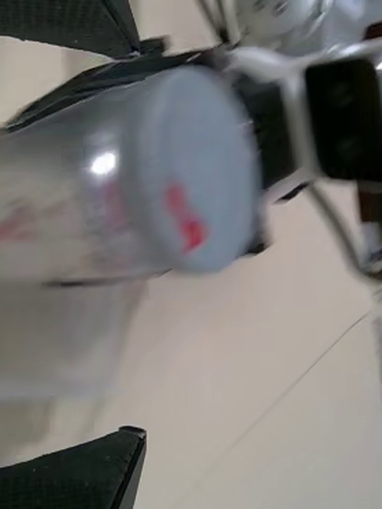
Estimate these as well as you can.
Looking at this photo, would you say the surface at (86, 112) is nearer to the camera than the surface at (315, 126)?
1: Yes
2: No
1
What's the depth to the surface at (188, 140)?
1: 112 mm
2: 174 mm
1
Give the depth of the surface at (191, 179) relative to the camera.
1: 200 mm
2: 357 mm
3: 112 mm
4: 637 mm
3
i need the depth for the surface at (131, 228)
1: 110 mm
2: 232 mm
1
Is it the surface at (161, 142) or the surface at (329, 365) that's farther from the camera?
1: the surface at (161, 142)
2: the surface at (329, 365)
2
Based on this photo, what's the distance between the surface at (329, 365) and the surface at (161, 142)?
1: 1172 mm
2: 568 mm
2
